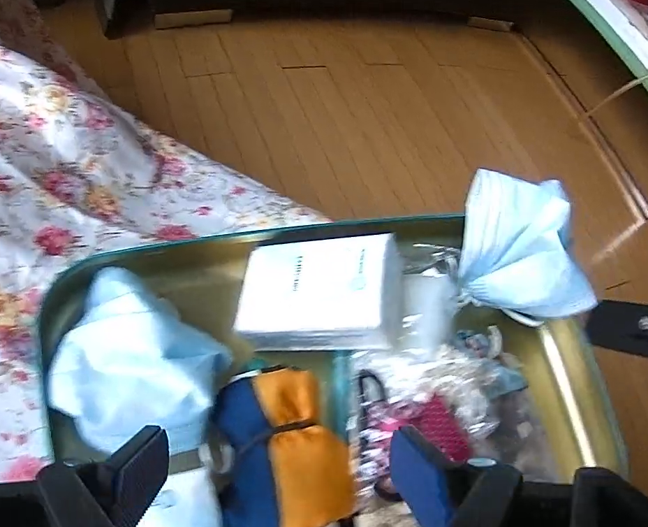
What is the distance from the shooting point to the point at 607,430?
286 mm

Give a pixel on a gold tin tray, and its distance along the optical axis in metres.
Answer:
(583,398), 0.303 metres

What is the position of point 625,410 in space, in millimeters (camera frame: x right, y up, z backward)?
(548, -248, -797)

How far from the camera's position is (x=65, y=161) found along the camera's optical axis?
0.33 meters

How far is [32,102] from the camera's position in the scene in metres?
0.32

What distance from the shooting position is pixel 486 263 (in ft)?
0.97

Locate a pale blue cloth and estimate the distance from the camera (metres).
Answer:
(126, 363), 0.206 metres

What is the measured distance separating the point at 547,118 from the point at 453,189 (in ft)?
1.44

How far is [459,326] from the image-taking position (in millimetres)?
317

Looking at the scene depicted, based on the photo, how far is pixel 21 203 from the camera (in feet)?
0.91

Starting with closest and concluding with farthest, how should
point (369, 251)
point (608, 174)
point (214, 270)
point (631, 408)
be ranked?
point (369, 251) → point (214, 270) → point (631, 408) → point (608, 174)

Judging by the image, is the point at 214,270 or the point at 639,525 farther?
the point at 214,270

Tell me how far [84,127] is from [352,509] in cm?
30.0

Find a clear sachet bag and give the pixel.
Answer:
(426, 412)

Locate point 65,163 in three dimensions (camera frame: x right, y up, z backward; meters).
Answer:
(-0.176, 0.073, -0.324)

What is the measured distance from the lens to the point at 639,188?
1.11m

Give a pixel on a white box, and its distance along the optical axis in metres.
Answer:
(314,293), 0.249 metres

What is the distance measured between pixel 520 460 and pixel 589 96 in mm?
1340

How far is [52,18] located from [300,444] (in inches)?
42.82

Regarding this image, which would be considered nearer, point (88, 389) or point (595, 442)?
point (88, 389)

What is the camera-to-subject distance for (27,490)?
82mm
